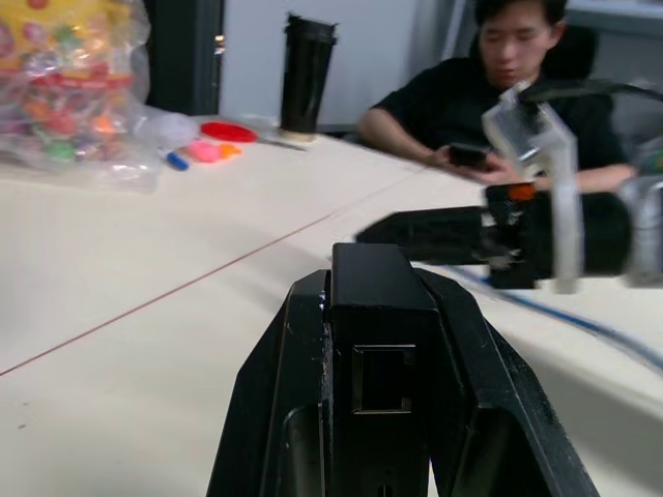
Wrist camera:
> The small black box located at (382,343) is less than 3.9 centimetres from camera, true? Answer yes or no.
no
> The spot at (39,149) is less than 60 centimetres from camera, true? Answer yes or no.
yes
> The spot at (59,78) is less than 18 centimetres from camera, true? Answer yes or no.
no
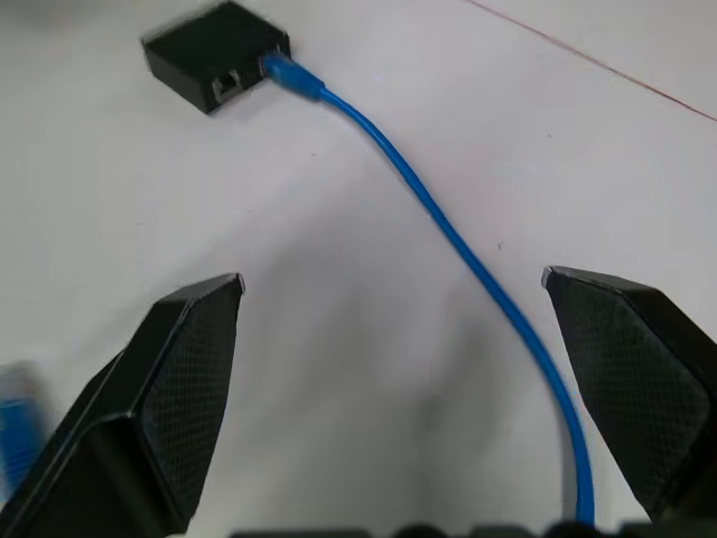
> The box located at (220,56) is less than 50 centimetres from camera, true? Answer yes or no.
yes
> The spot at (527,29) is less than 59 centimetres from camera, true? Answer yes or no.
yes
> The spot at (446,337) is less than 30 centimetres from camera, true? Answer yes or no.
yes
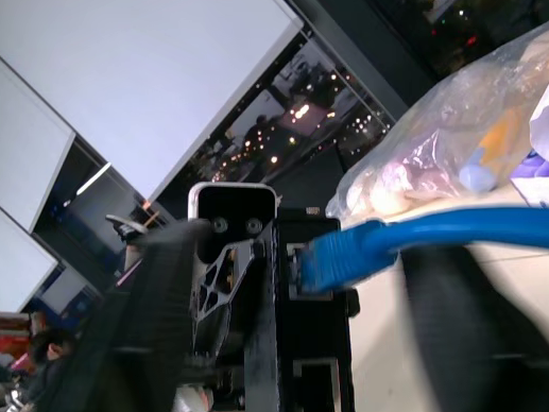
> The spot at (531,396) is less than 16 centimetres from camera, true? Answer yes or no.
yes
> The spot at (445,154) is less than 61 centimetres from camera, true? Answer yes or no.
yes
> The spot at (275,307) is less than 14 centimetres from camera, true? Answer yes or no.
yes
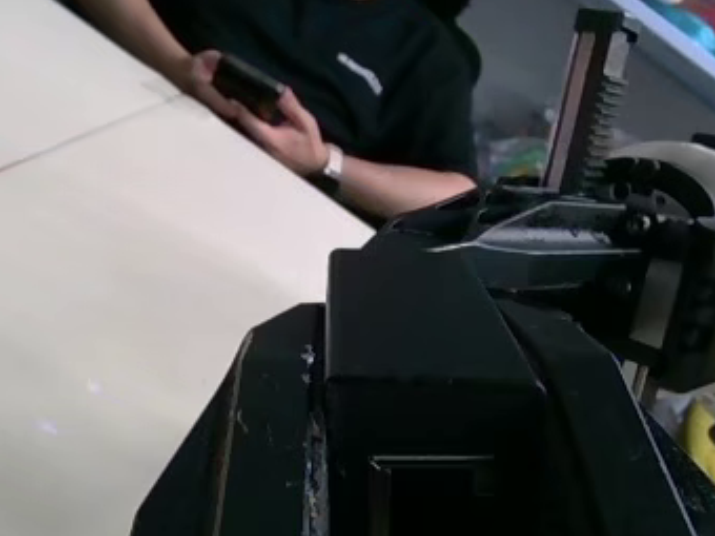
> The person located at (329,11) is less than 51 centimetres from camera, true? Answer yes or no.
no
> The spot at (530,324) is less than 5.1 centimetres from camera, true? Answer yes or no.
no
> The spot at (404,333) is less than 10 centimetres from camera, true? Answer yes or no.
yes
